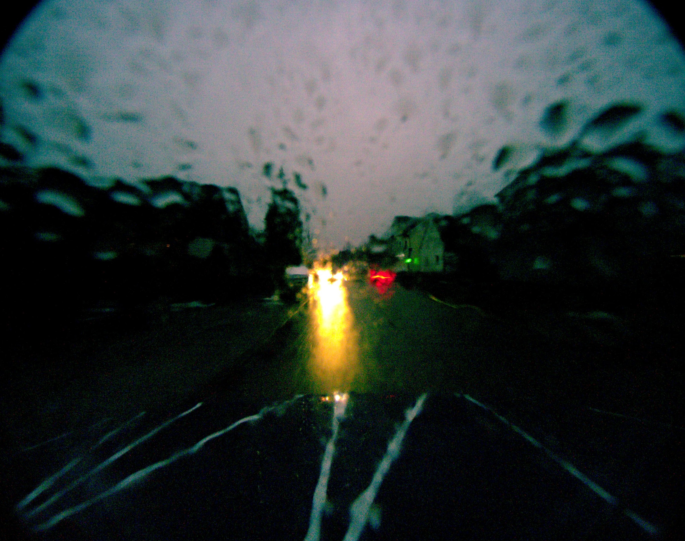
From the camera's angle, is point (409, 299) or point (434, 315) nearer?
point (434, 315)

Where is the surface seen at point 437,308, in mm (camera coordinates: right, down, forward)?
(4005, 1503, 10320)

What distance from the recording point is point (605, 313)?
7.62 meters

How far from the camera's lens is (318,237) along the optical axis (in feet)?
75.9

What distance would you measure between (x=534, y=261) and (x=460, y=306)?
1370 centimetres

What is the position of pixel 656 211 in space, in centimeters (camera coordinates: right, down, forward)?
(1653, -327, 1273)

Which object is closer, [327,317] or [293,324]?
[293,324]

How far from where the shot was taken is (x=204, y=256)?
14.9 meters

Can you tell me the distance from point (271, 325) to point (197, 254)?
986 cm

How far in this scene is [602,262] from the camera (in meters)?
15.1

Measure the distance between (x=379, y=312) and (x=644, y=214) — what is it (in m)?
16.3

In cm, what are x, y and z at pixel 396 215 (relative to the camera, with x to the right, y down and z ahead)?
(1152, -1261, 5247)

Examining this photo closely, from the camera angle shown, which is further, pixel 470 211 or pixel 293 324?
pixel 470 211

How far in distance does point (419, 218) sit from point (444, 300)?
1737 inches

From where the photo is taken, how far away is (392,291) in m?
18.2

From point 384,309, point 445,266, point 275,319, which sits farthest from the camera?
point 445,266

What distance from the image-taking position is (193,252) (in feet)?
45.3

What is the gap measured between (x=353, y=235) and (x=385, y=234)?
8.25 meters

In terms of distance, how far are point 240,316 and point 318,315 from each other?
9.14 ft

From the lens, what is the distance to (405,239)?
49208 millimetres

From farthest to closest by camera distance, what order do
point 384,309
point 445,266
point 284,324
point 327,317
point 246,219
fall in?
1. point 445,266
2. point 246,219
3. point 384,309
4. point 327,317
5. point 284,324

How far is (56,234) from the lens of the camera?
12.9 metres

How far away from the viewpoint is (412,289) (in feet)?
66.1
